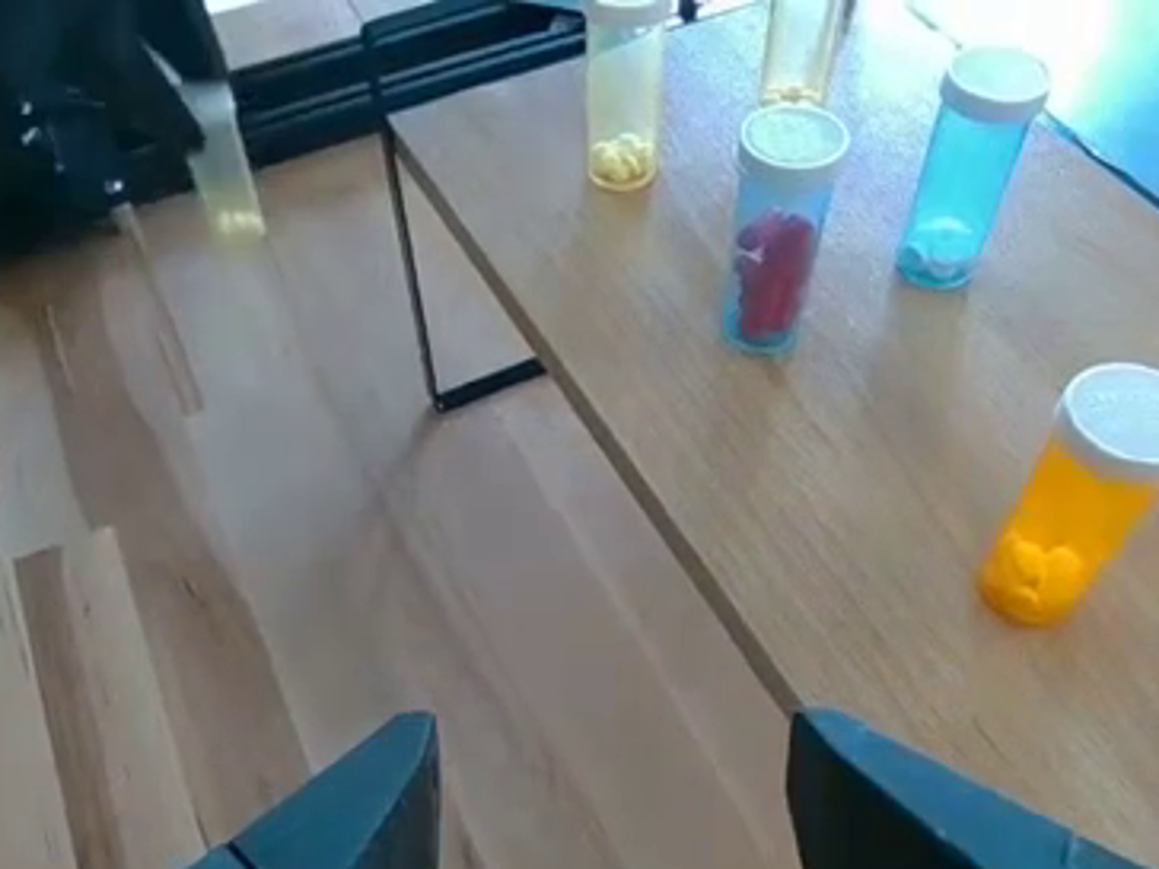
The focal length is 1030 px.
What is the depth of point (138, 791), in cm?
37.9
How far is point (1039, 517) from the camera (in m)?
0.220
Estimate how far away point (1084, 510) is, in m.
0.207
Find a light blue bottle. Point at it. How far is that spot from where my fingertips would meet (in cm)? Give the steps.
Where the fingertips would meet: at (632, 752), depth ≈ 10.9 cm
Light blue bottle: at (998, 77), depth ≈ 25.7 cm
Ahead = object depth - fingertip depth = 25.7 - 10.9 = 14.8 cm
Right of the fingertips ≈ 10.7 cm
Down from the fingertips ≈ -14.4 cm
Straight-line distance = sqrt(ahead^2 + right^2 + down^2) = sqrt(14.8^2 + 10.7^2 + (-14.4)^2) = 23.3 cm
